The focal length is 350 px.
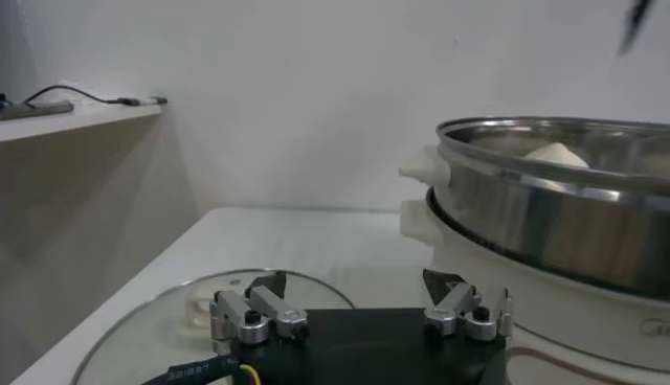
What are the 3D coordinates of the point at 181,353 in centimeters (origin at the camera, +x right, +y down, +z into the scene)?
(-16.2, 16.2, 35.2)

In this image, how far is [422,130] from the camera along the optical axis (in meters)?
0.643

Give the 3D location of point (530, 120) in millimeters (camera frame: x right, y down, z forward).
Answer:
(231, -90, 411)

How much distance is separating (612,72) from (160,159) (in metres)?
0.853

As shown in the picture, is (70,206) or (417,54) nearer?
(417,54)

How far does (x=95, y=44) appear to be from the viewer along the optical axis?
64.3 centimetres

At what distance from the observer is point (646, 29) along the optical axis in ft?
1.803

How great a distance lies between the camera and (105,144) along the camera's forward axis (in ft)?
2.317

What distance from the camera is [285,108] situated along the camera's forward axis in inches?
25.67

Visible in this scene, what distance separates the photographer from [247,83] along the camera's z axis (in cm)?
64.2

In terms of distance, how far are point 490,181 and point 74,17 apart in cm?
77.7

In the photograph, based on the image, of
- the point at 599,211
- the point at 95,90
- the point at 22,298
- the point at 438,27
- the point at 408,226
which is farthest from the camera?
the point at 22,298

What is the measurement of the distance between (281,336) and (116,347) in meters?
0.306

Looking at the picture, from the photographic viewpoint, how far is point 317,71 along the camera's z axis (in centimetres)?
62.4

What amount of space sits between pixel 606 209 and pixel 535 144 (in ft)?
0.767

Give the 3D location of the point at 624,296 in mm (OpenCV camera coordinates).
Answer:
(172, 61, 205)

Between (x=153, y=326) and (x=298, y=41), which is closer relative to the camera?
(x=153, y=326)

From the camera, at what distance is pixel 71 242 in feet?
2.613

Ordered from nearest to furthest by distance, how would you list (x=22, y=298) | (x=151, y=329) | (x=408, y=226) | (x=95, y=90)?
(x=408, y=226), (x=151, y=329), (x=95, y=90), (x=22, y=298)

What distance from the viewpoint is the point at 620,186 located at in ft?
0.634

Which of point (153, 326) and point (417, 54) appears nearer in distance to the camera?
point (153, 326)

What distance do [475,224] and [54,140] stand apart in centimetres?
84.2

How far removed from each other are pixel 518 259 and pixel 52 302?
42.56 inches
